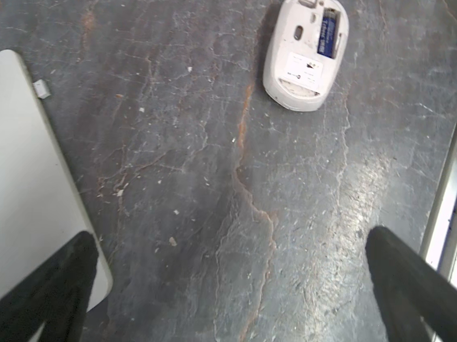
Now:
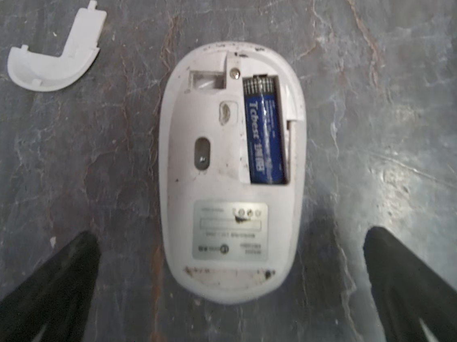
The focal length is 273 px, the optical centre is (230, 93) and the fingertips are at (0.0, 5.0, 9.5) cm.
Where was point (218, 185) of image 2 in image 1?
[302, 48]
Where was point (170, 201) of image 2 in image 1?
[279, 48]
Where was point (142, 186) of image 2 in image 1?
[246, 55]
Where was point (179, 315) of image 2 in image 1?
[255, 118]
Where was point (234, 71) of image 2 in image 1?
[320, 3]
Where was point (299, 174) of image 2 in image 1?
[340, 56]
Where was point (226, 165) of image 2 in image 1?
[308, 41]
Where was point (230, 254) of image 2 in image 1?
[301, 79]
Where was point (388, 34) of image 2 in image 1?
[395, 19]
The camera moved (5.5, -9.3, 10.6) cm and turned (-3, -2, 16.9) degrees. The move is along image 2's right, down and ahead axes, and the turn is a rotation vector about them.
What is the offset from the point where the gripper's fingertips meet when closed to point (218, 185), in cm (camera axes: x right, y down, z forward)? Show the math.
In image 1: (302, 48)
Lens distortion: small
Corrected for the turn = (302, 48) rotated by (3, 2, -16.9) degrees = (294, 12)
Disparity in y = 12 - 185 = -173 px
Pixels from centre = 12 - 93 = -81 px
Depth = (focal length · move down - pixels from centre · move ahead) / disparity = (273 · (-9.3) - (-81) · 10.6) / (-173) = (-2538.9 - (-858.6)) / (-173) = -1680.3 / (-173) = 9.7 cm
Right of the camera ≈ -0.4 cm
Down from the camera ≈ 3.1 cm
Offset = (right, down, depth) - fingertips = (-0.4, 3.1, 9.7) - (0.0, 5.0, 9.5) = (-0.4, -1.9, 0.2) cm
Is that point where the fingertips would close? maybe
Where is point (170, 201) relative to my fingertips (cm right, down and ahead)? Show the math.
In image 1: (279, 48)
Lens distortion: small
Corrected for the turn = (279, 48) rotated by (3, 2, -16.9) degrees = (272, 19)
Disparity in y = 19 - 201 = -182 px
Pixels from centre = 19 - 93 = -74 px
Depth = (focal length · move down - pixels from centre · move ahead) / disparity = (273 · (-9.3) - (-74) · 10.6) / (-182) = (-2538.9 - (-784.4)) / (-182) = -1754.5 / (-182) = 9.6 cm
Right of the camera ≈ -2.1 cm
Down from the camera ≈ 3.6 cm
Offset = (right, down, depth) - fingertips = (-2.1, 3.6, 9.6) - (0.0, 5.0, 9.5) = (-2.1, -1.4, 0.1) cm
Is that point where the fingertips would close? maybe
